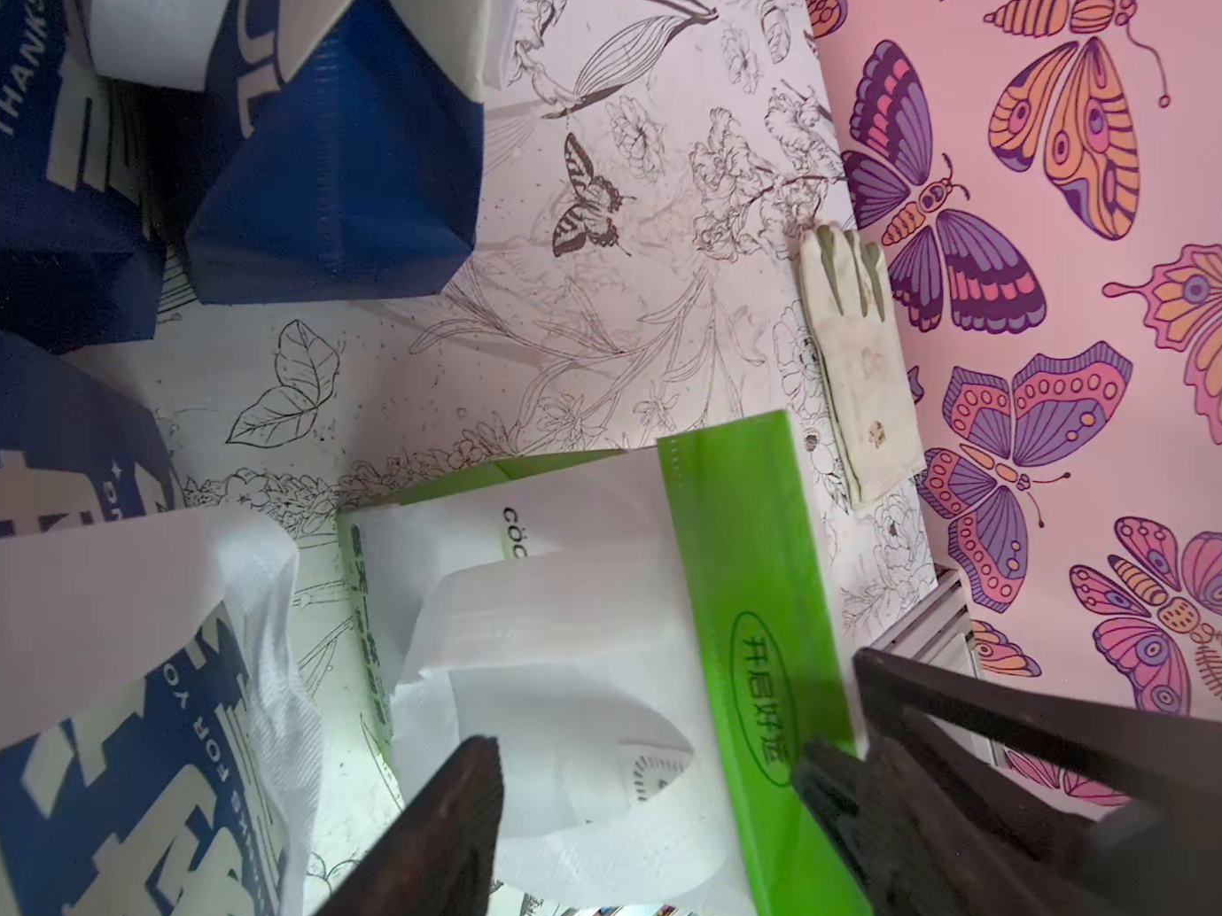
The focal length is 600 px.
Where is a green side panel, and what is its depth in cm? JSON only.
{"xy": [747, 612], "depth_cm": 13.1}
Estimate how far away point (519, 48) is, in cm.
41.1
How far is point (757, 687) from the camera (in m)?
0.131
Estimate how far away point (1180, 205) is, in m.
0.487
